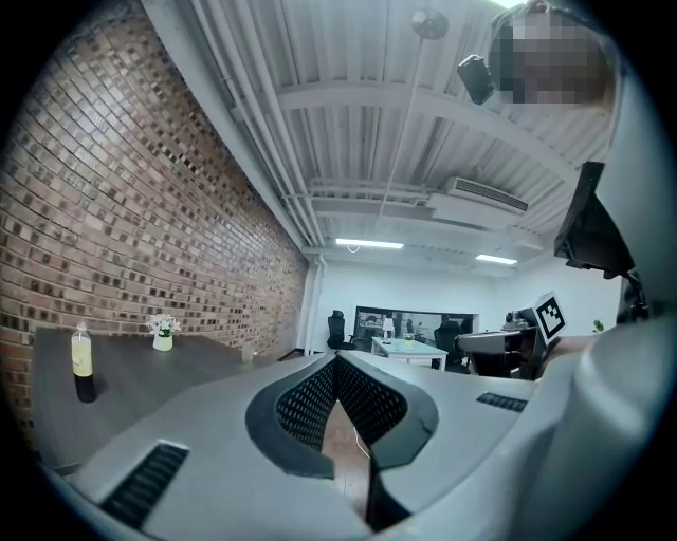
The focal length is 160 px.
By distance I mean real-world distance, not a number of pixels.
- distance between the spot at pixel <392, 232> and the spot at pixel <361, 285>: 1.50 m
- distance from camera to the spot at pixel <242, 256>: 1.61 m
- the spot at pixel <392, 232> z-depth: 3.19 m
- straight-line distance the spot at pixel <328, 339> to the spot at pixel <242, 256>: 2.54 m
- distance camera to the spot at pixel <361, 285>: 3.93 m
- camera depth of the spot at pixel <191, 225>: 0.93 m
